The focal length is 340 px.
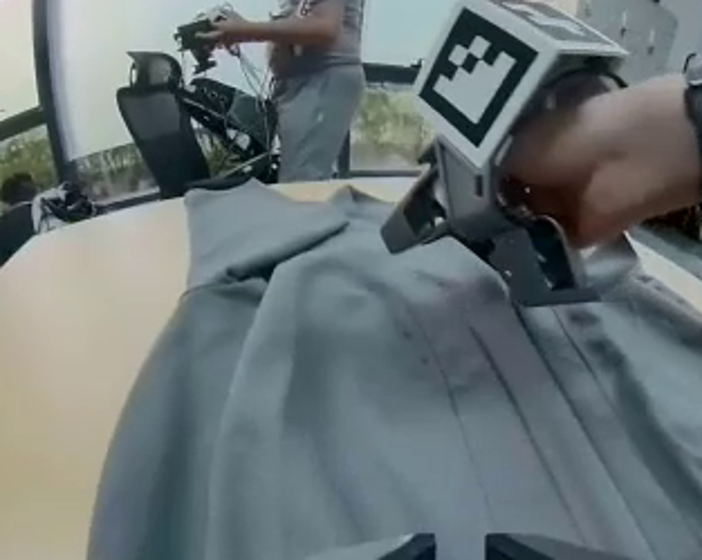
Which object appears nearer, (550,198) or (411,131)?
(550,198)

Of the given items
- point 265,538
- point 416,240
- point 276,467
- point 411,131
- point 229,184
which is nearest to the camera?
point 265,538

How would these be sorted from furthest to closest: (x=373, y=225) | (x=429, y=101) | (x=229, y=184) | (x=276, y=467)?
(x=229, y=184), (x=373, y=225), (x=429, y=101), (x=276, y=467)

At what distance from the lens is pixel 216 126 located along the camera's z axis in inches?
55.57

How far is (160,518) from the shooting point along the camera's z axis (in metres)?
0.117

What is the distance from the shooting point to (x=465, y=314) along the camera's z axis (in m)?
0.228

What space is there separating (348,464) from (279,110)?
1.371 meters

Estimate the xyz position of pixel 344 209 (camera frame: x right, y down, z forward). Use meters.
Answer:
(-0.009, -0.084, 0.422)

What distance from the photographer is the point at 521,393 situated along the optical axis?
162 millimetres

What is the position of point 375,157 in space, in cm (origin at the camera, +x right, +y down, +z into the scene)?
(14.4, -83.8, 237.4)

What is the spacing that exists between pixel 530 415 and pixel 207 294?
23.2cm

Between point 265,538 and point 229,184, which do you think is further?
point 229,184

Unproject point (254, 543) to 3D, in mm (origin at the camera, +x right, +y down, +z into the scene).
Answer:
(-45, 99, 110)

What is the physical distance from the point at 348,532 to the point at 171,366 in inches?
5.53

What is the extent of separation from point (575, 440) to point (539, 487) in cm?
3.7

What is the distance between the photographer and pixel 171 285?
1.057 ft

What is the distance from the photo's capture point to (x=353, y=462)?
0.136 m

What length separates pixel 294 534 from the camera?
111 millimetres

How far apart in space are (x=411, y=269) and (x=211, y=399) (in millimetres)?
178

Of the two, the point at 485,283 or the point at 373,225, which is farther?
the point at 373,225

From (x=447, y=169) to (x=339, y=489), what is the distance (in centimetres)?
16.7

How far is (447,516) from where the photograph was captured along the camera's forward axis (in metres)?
0.113

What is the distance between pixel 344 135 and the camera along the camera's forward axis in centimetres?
126.6
